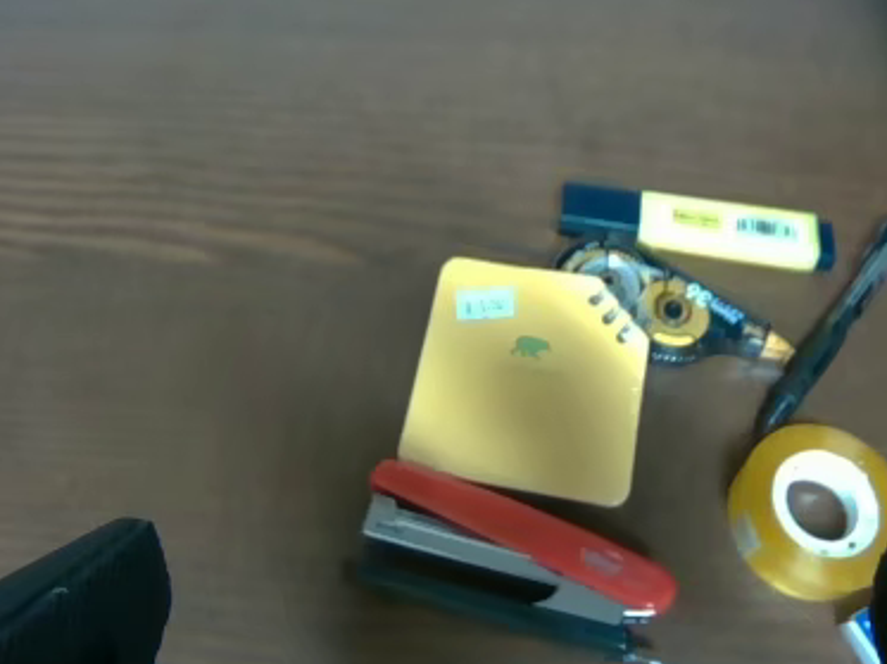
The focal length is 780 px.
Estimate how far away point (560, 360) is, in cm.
27.2
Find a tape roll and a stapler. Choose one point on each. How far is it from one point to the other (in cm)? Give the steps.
Tape roll: pixel (812, 470), depth ≈ 26.2 cm
Stapler: pixel (479, 555), depth ≈ 24.1 cm
Gap in the image plane ≈ 11.4 cm
Depth gap = 26.2 − 24.1 = 2.1 cm
Total distance = √(gap in the image plane² + depth gap²) = √(11.4² + 2.1²) = 11.6 cm
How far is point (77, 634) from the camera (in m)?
0.08
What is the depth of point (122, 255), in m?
0.32
